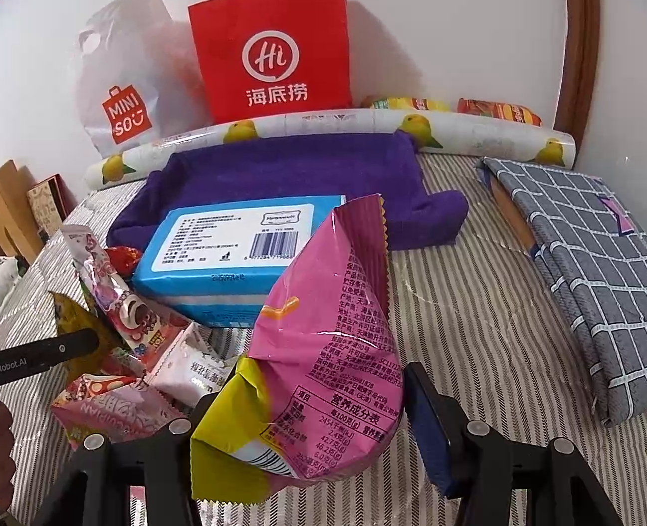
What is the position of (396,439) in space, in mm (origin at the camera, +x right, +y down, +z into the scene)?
(43, 103, 155)

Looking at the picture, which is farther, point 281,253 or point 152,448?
point 281,253

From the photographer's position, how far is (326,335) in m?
0.091

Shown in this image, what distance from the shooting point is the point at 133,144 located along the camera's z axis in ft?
1.408

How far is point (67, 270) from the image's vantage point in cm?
30.5

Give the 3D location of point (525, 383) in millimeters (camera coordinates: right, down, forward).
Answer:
(141, 81, 168)

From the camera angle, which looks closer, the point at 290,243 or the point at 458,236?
the point at 290,243

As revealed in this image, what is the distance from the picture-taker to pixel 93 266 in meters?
0.168

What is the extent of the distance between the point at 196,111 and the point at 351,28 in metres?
0.308

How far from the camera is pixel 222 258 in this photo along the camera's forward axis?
194 millimetres

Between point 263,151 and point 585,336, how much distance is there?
0.432 m

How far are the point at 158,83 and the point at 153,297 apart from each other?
37.9cm

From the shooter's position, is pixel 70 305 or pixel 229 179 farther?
pixel 229 179

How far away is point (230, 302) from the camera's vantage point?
201mm

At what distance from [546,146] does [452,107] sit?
0.210 m

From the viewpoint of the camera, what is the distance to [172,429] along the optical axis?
0.067 metres

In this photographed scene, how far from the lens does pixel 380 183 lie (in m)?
0.351

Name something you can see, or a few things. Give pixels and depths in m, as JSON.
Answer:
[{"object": "pink bag", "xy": [323, 349], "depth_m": 0.088}]
